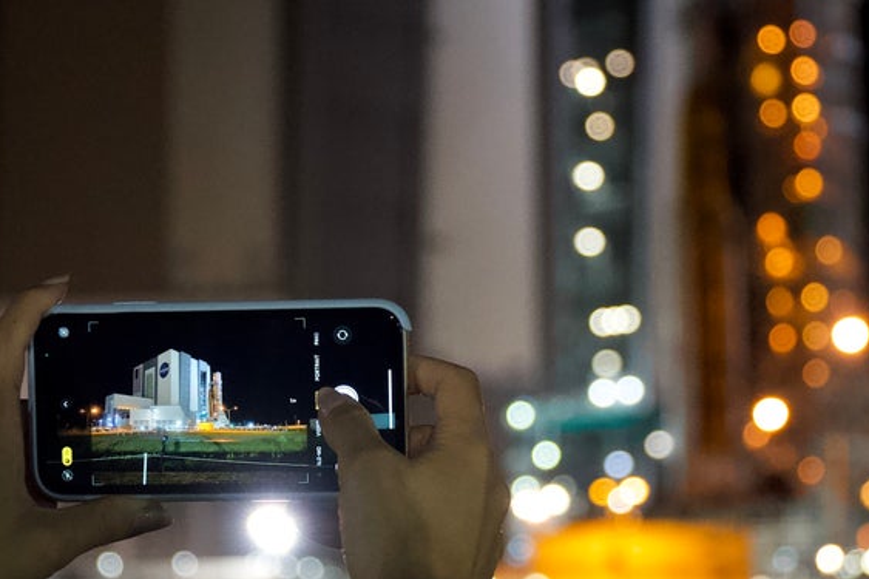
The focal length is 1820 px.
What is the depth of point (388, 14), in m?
1.082
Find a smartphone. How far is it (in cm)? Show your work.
Pixel: (207, 396)
Opposite edges: (31, 414), (405, 371)
Apparent size = √((405 - 31)² + (414 - 371)²) = 376 px
Physical size ≈ 15.2 cm
Depth = focal length × physical size / apparent size = 1820 × 15.2 / 376 = 73.6 cm
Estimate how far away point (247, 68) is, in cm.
104.6
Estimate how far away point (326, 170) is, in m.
1.048
